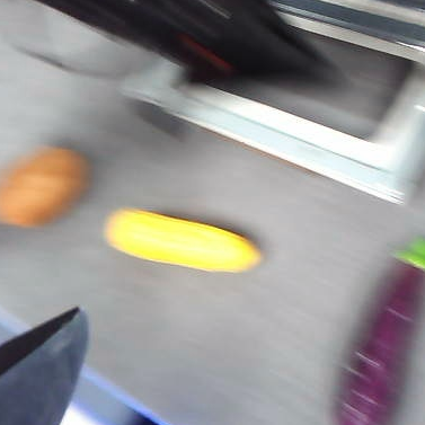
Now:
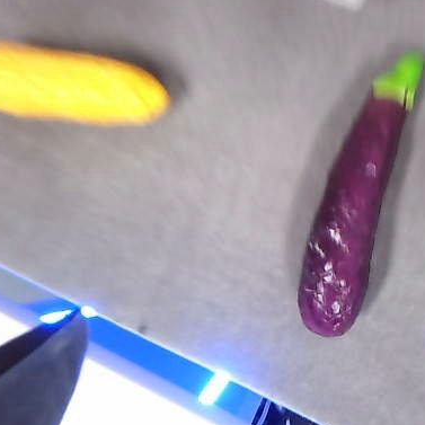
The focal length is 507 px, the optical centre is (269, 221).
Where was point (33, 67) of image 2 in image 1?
[169, 227]
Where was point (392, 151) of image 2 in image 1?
[421, 310]
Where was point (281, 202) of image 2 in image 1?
[333, 343]
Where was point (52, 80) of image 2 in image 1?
[181, 237]
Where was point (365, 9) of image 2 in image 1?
[402, 214]
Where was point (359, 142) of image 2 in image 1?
[396, 300]
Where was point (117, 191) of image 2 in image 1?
[206, 323]
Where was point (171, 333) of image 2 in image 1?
out of view
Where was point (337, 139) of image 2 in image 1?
[379, 299]
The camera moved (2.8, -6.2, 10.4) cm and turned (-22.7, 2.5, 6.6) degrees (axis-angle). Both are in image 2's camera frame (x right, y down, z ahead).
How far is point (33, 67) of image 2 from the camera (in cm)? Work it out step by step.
Match in image 1: (169, 227)
Lens distortion: small
Corrected for the turn = (169, 227) rotated by (22.7, -2.5, -6.6) degrees = (126, 30)
Disparity in x = 126 − 33 = 93 px
Pixels from centre = 126 − 269 = -143 px
Depth = (focal length × move right − pixels from centre × move ahead) ÷ disparity = (507 × 2.8 − (-143) × 10.4) ÷ 93 = (1419.6 − (-1487.2)) ÷ 93 = 2906.8 ÷ 93 = 31.3 cm
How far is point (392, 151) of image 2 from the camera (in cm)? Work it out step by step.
Match in image 1: (421, 310)
Lens distortion: small
Corrected for the turn = (421, 310) rotated by (22.7, -2.5, -6.6) degrees = (397, 90)
Disparity in y = 90 − 151 = -61 px
Pixels from centre = 90 − 221 = -131 px
Depth = (focal length × move down − pixels from centre × move ahead) ÷ disparity = (507 × (-6.2) − (-131) × 10.4) ÷ (-61) = (-3143.4 − (-1362.4)) ÷ (-61) = -1781 ÷ (-61) = 29.2 cm
